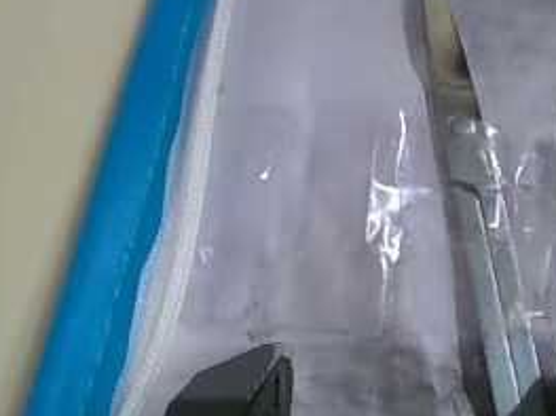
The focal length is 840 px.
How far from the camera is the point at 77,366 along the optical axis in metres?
0.110

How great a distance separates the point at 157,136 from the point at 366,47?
0.114 feet

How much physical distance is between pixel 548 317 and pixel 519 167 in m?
0.023

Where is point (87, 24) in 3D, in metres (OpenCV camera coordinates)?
(-0.031, -0.030, 0.142)

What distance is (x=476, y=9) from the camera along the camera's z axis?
13.1 cm

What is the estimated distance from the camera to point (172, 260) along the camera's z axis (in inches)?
4.50

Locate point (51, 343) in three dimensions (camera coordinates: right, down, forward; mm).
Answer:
(-30, 18, 113)

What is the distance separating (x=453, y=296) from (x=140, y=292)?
0.139 feet

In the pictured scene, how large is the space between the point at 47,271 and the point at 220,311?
1.11 inches

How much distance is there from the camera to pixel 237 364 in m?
0.090

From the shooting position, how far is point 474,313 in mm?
106

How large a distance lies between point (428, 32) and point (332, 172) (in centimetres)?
2.8

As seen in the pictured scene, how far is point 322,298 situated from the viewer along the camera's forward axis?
11.0 cm

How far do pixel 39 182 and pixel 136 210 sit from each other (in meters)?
0.019

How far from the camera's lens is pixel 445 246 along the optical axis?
111 mm

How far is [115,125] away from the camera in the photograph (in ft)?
0.419

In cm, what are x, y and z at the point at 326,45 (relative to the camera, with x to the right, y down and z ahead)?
(0.8, -2.5, 13.1)

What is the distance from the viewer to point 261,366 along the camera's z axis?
0.087 metres
